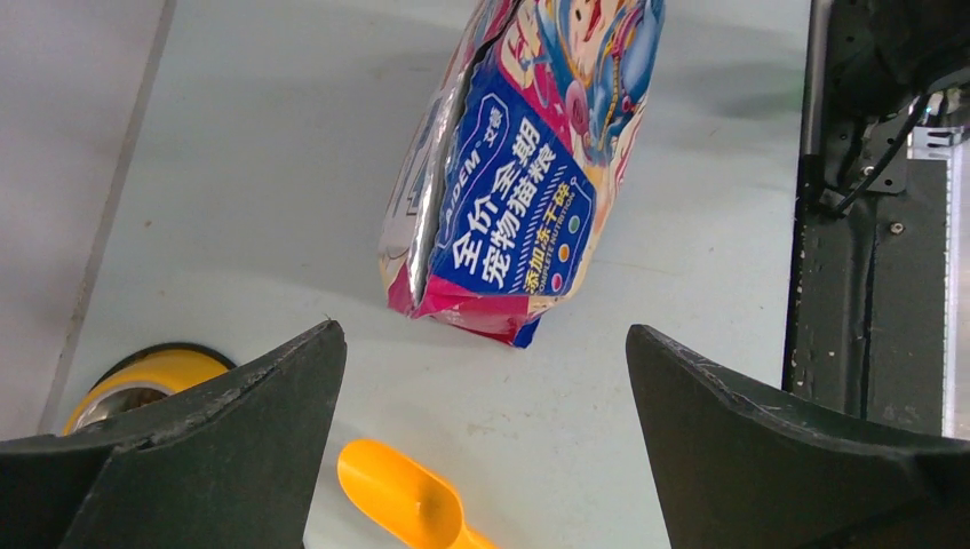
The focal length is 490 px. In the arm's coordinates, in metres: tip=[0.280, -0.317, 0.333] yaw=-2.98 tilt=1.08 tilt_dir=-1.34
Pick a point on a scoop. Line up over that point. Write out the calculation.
Scoop: pixel (408, 500)
Where the gripper would land: (531, 361)
Error right in the image: about -0.109 m
Error up in the image: about -0.121 m
Image right, in the arm's axes = (cos(yaw), sin(yaw)) = (cos(-2.98), sin(-2.98)) = (-0.987, -0.161)
Image up, in the arm's axes = (-sin(yaw), cos(yaw)) = (0.161, -0.987)
Move = error right * image right + error up * image up = -0.109 * (-0.987, -0.161) + (-0.121) * (0.161, -0.987) = (0.088, 0.137) m
Goal = tip + move = (0.280, -0.317) + (0.088, 0.137) = (0.368, -0.180) m
Distance to move = sqrt(0.088^2 + 0.137^2) = 0.163 m
Already lined up (within 0.02 m)? 0.163 >= 0.02, so no
